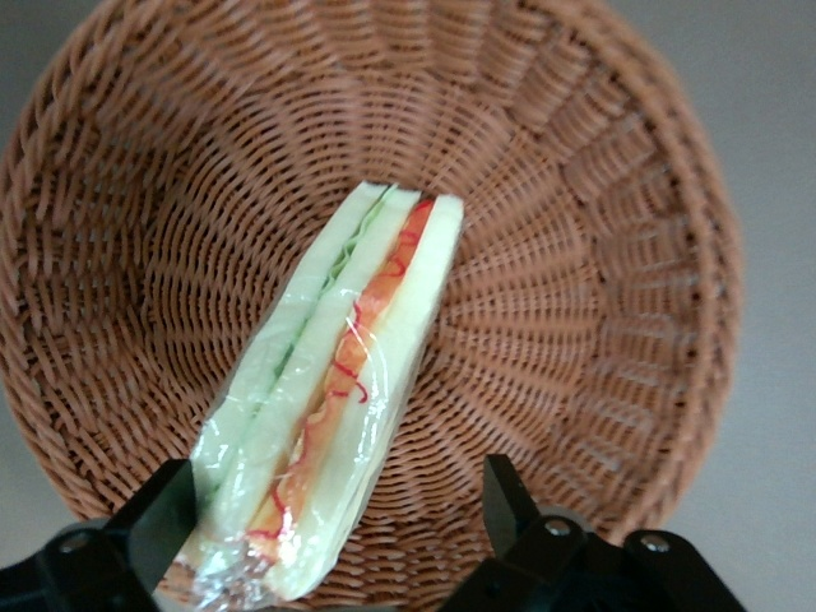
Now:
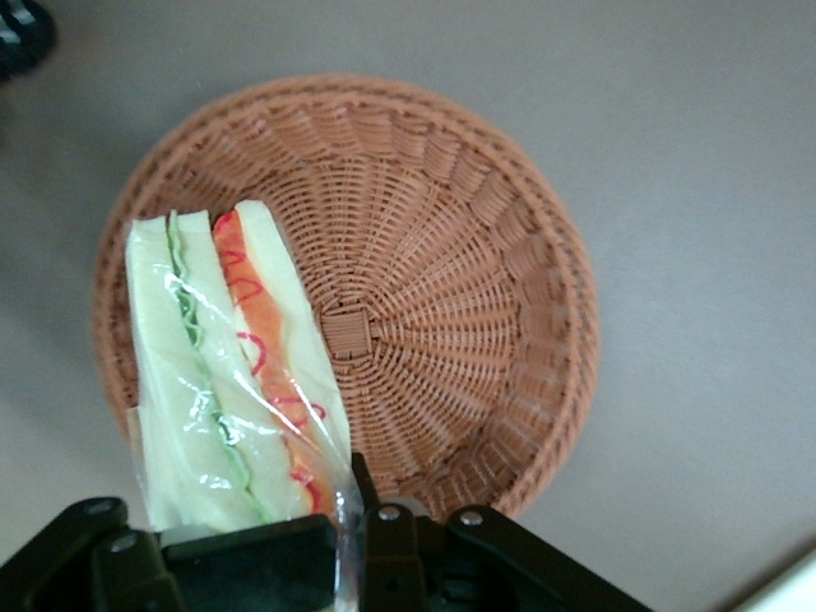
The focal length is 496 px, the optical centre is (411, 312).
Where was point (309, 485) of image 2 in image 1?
moved
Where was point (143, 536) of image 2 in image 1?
on the gripper
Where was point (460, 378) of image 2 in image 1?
[507, 403]
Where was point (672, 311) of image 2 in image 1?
[795, 356]
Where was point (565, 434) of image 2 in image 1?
[657, 507]
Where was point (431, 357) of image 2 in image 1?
[473, 369]
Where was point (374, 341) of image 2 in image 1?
hidden
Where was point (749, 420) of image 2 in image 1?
out of view
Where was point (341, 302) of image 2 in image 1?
hidden
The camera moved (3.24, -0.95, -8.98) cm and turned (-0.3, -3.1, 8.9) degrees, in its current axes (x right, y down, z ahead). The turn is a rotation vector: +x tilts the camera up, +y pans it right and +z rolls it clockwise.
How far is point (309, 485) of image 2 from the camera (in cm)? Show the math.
In image 1: it moved, so can't triangulate
Depth by eye ≈ 13.6 cm
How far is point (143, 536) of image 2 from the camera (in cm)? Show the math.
In image 1: it moves with the camera, so can't triangulate
Depth by eye ≈ 10.5 cm
